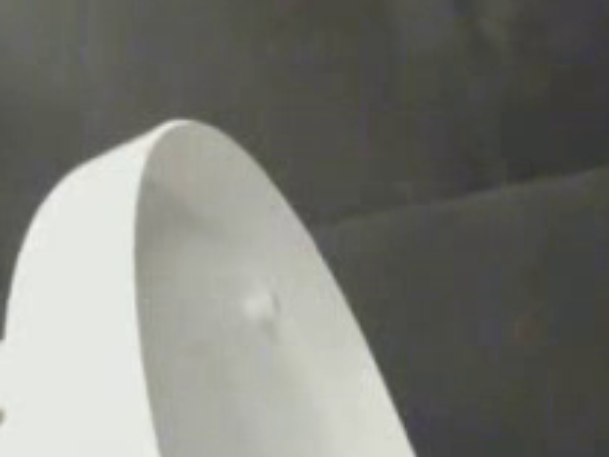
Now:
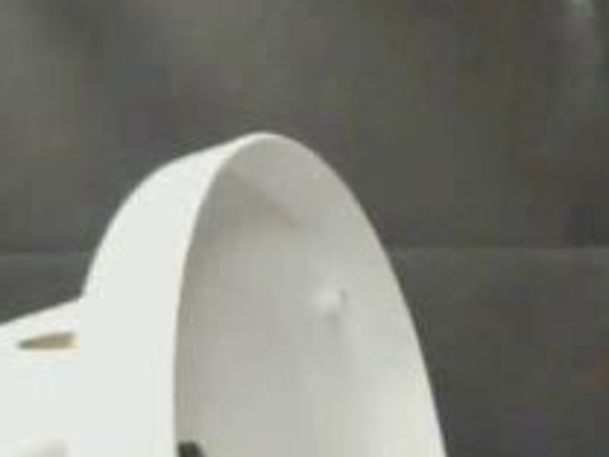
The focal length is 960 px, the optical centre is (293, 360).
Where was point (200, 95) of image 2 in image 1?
[31, 104]
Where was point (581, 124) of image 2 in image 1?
[449, 66]
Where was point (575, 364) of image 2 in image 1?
[499, 323]
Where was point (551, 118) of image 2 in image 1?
[417, 65]
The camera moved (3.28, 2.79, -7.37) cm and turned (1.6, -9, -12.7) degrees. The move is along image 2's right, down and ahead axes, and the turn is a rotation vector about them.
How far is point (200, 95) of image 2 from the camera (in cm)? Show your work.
Match in image 1: (31, 104)
Lens distortion: too large to triangulate
Depth by eye ≈ 62.4 cm
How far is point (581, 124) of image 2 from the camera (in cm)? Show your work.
Match in image 1: (449, 66)
Lens distortion: too large to triangulate
Depth by eye ≈ 66.0 cm
